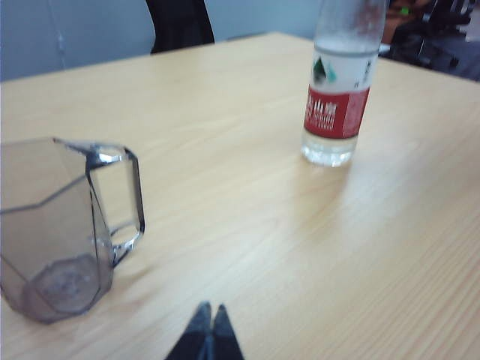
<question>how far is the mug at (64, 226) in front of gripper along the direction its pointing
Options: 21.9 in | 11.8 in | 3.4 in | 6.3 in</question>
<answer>3.4 in</answer>
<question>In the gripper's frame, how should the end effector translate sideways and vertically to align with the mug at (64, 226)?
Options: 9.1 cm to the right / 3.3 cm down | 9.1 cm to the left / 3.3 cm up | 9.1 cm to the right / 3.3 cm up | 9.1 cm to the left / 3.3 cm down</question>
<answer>9.1 cm to the left / 3.3 cm down</answer>
